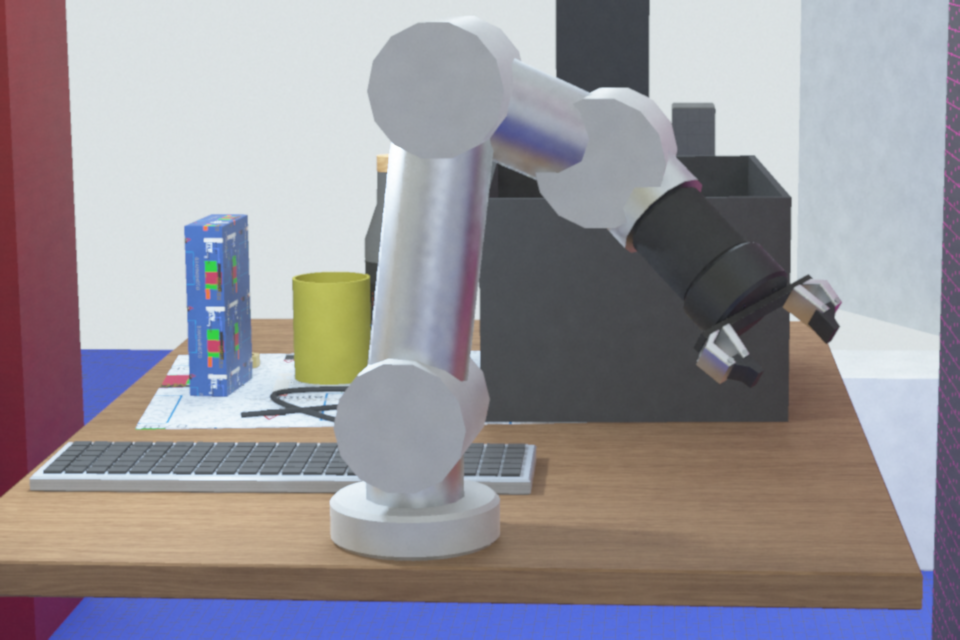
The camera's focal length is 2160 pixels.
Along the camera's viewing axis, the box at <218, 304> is 2.23 m out.
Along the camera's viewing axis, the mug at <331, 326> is 2.29 m out.
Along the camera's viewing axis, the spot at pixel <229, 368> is 2.25 m out.
